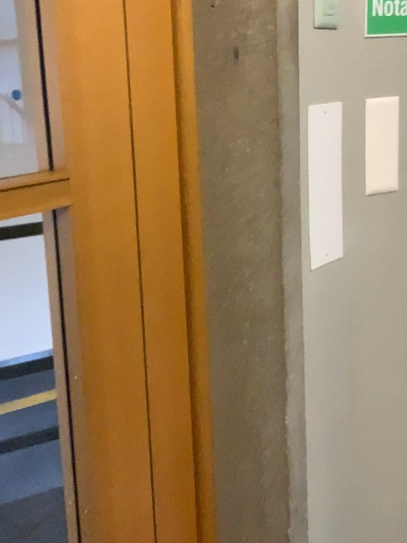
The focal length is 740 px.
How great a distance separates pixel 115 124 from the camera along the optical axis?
1.26 meters

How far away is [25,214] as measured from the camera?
3.69 ft

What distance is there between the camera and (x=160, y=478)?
1507 mm

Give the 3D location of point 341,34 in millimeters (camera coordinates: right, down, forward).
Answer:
(282, -483, 1492)

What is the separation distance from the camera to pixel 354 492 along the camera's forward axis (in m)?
1.79

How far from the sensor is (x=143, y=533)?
147 cm

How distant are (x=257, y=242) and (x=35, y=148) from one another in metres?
0.45

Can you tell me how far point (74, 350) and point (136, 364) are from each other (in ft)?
0.54

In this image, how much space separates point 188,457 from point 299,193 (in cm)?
58

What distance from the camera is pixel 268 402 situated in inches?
57.1

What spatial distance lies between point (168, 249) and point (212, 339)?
0.20 meters

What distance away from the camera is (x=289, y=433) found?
1.47m

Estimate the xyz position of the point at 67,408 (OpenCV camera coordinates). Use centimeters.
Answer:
(-23, 23, 129)

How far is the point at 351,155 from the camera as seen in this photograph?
5.17 ft

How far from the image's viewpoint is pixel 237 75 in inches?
51.7

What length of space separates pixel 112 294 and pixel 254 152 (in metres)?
0.36

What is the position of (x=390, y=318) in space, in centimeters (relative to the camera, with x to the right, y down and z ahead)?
(43, 11, 173)
